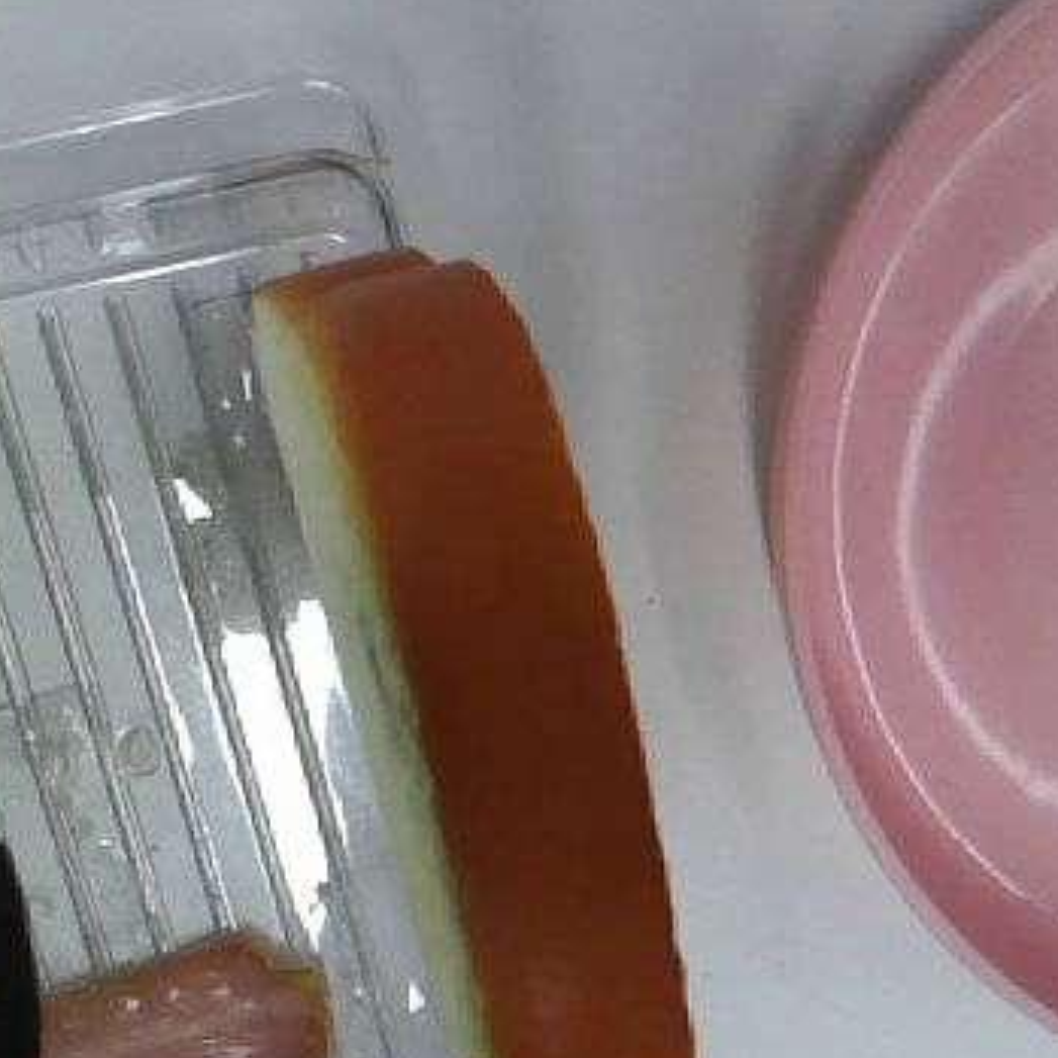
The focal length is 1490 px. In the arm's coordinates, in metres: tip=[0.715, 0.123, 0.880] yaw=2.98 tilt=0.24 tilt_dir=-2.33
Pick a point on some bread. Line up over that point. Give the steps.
Bread: at (462, 580)
Spot straight below the gripper: (615, 891)
Offset right in the image ≈ -0.014 m
Offset up in the image ≈ 0.027 m
Image right, in the arm's axes = (cos(yaw), sin(yaw)) = (cos(2.98), sin(2.98)) = (-0.987, 0.161)
Image up, in the arm's axes = (-sin(yaw), cos(yaw)) = (-0.161, -0.987)
Move = offset right × image right + offset up × image up = -0.014 × (-0.987, 0.161) + 0.027 × (-0.161, -0.987) = (0.009, -0.029) m
Goal = tip + move = (0.715, 0.123) + (0.009, -0.029) = (0.724, 0.094) m
Distance to move = √(0.009² + (-0.029)²) = 0.030 m
Already lined up (within 0.02 m)? 0.030 ≥ 0.02, so no
